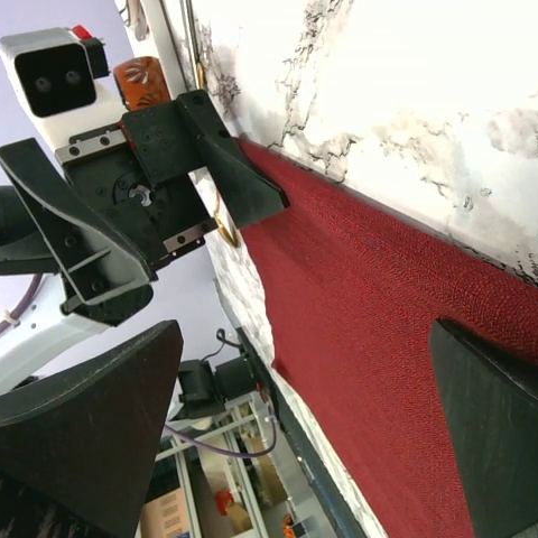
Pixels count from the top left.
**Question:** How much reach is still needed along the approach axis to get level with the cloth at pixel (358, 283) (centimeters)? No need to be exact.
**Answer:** 4 cm

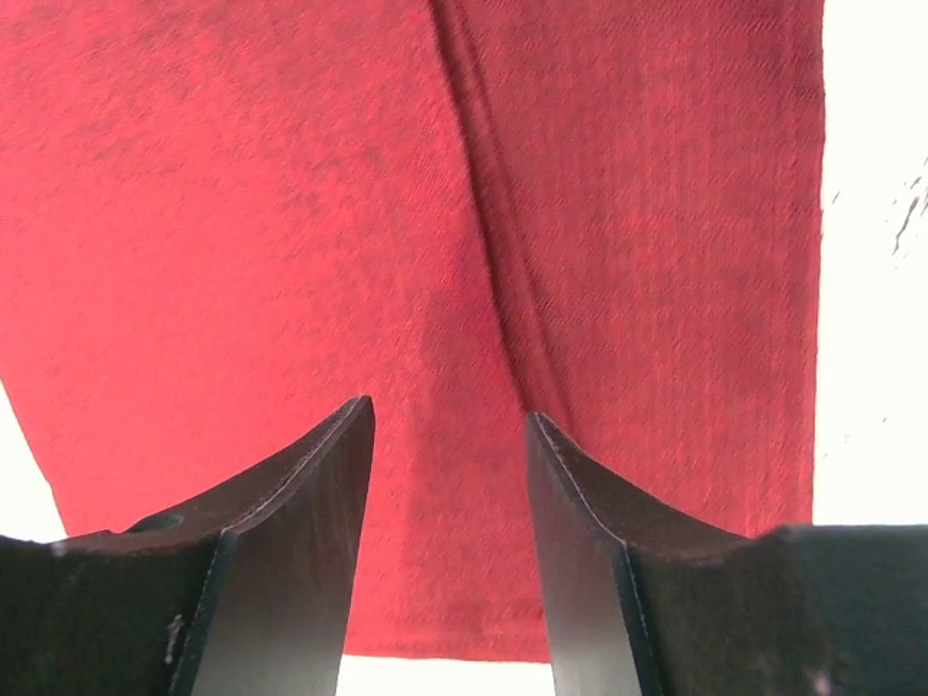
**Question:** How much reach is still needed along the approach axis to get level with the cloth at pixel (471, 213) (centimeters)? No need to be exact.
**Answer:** 6 cm

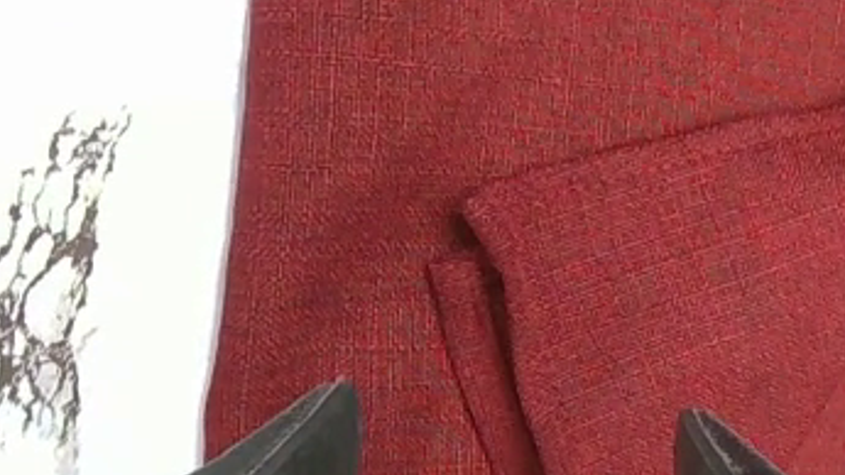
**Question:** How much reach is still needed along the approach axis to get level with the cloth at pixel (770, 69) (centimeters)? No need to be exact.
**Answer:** 11 cm

